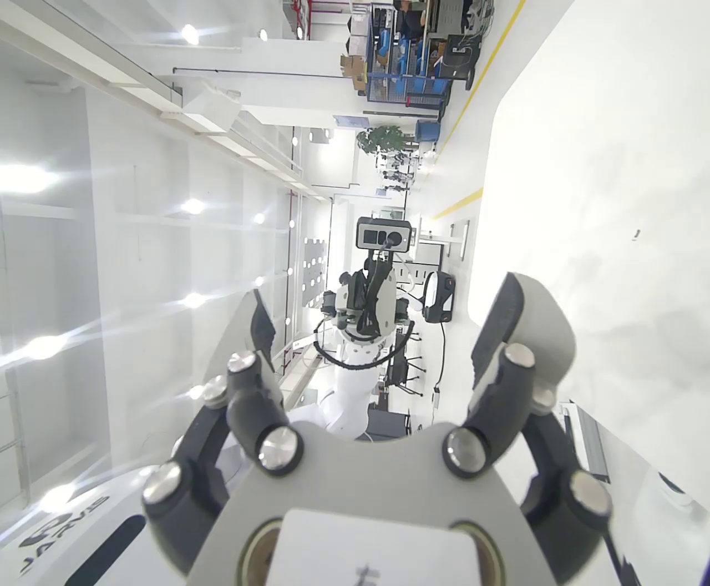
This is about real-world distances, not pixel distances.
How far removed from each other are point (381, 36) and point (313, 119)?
1.80 meters

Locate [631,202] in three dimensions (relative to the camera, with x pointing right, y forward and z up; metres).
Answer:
(0.274, 0.266, 0.077)

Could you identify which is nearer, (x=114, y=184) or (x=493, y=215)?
(x=493, y=215)

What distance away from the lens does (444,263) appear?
12.581 feet

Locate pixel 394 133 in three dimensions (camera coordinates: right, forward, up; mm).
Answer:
(376, 5206, 2973)

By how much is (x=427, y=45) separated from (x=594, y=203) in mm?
4409

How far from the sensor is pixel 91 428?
11.490 feet

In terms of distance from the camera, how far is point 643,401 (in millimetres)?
236

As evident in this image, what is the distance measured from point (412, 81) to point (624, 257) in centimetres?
507.7

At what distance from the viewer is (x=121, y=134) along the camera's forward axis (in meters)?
3.76

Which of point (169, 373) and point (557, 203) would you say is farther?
point (169, 373)

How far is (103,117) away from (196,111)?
46.39 inches

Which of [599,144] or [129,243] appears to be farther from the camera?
[129,243]

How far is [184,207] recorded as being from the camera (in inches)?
184.27

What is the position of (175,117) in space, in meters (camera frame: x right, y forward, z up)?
(-3.545, 4.356, 2.758)

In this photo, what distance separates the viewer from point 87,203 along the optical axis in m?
3.43

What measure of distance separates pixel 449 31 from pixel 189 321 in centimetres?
623.4

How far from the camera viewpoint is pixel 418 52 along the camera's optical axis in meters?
3.88

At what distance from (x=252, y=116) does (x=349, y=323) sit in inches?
277.99

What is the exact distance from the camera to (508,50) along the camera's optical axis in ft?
7.40

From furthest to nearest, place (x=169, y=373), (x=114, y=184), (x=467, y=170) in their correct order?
(x=169, y=373), (x=114, y=184), (x=467, y=170)

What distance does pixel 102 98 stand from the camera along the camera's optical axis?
353.5cm

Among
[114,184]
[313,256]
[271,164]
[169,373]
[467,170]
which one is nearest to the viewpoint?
[467,170]
